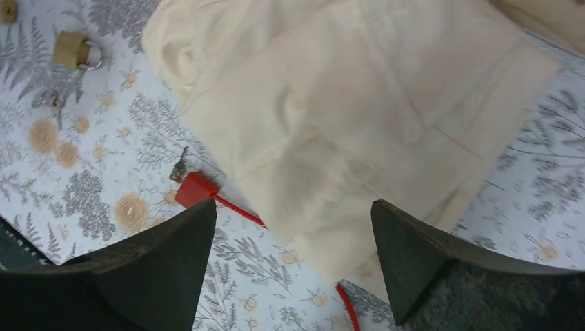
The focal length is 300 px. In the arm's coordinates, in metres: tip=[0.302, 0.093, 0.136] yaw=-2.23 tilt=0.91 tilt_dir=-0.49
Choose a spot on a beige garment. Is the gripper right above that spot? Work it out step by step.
Beige garment: at (354, 99)
Where the gripper would land: (318, 193)
Offset right in the image ≈ 0.028 m
Offset up in the image ≈ 0.066 m
Image right, in the arm's axes = (cos(yaw), sin(yaw)) = (cos(-2.23), sin(-2.23)) = (-0.612, -0.790)
Image up, in the arm's axes = (-sin(yaw), cos(yaw)) = (0.790, -0.612)
Move = offset right × image right + offset up × image up = 0.028 × (-0.612, -0.790) + 0.066 × (0.790, -0.612) = (0.035, -0.063) m
New position = tip + move = (0.302, 0.093) + (0.035, -0.063) = (0.337, 0.030) m
Distance to move = √(0.035² + (-0.063)²) = 0.072 m
Lined up (within 0.02 m)? 0.072 ≥ 0.02, so no
